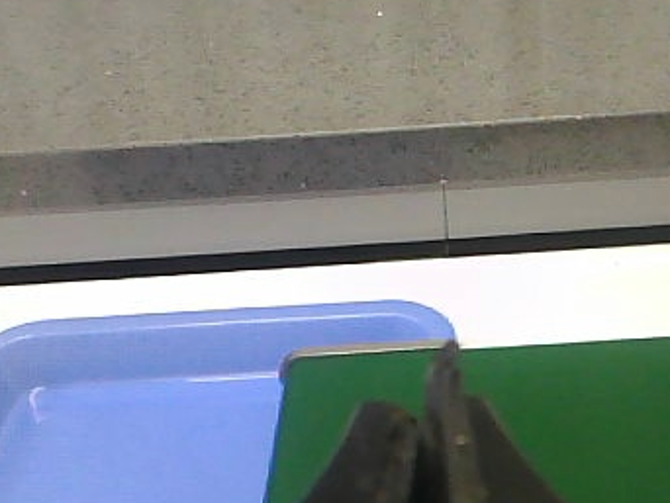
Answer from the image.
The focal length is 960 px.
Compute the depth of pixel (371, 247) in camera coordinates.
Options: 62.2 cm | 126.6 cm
62.2 cm
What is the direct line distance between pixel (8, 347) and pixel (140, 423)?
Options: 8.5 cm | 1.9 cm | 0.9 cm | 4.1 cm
8.5 cm
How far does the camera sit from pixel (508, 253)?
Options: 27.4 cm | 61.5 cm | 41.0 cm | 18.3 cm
61.5 cm
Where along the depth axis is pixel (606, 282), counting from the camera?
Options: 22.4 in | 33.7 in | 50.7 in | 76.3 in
22.4 in
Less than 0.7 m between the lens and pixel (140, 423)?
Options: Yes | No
Yes
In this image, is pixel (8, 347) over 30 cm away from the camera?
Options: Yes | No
Yes
